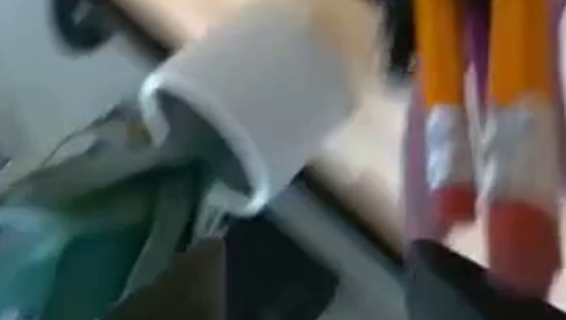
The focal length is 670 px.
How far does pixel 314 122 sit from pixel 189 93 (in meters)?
0.069

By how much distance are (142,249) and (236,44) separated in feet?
0.382

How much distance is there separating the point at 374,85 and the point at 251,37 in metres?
0.069

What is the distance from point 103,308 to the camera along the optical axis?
31.3 centimetres

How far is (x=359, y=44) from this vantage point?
338 mm

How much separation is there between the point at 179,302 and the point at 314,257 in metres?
2.794

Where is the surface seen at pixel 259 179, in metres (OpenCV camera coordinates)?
(-0.012, 0.010, 0.341)

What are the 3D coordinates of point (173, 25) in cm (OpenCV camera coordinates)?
(-7.7, -9.4, 46.2)

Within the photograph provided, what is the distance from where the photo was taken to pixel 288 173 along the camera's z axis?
35.4 centimetres

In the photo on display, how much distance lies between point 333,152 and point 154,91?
125mm

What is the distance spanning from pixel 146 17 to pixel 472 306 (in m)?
0.438

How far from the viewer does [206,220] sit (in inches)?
13.81

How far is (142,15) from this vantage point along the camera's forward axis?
48.6 cm

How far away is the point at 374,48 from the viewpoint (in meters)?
0.332

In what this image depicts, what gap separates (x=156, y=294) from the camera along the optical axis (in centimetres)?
8.3

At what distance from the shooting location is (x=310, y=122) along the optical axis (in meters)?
0.352

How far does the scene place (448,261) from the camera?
9.7cm

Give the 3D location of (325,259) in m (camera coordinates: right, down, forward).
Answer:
(0.174, 0.418, 2.820)
